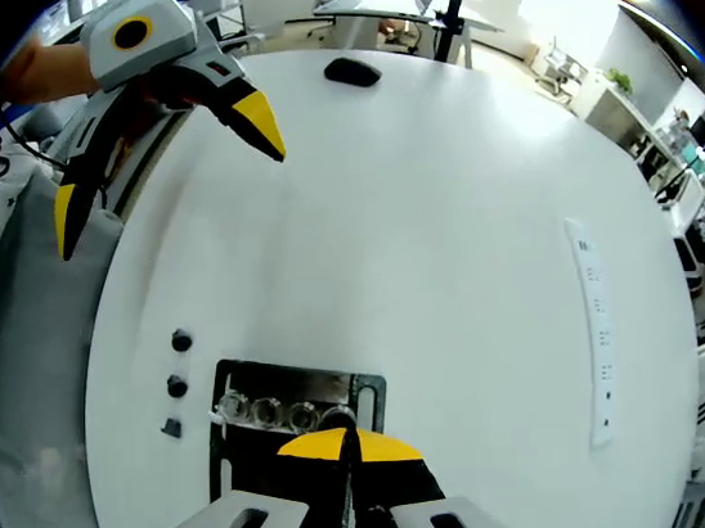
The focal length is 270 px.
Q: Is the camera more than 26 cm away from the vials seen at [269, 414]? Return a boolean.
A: false
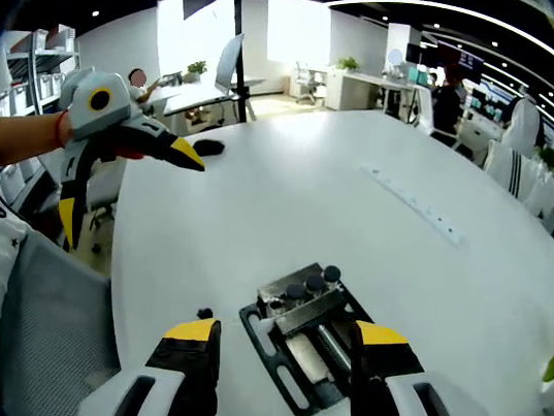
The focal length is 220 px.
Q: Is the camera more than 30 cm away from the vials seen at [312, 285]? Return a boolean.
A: false
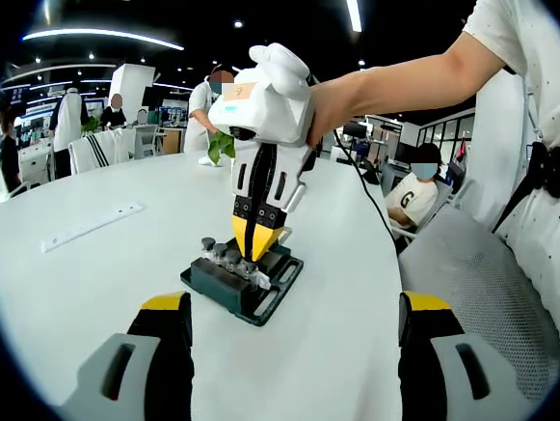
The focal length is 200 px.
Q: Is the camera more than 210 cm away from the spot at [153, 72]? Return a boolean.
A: true
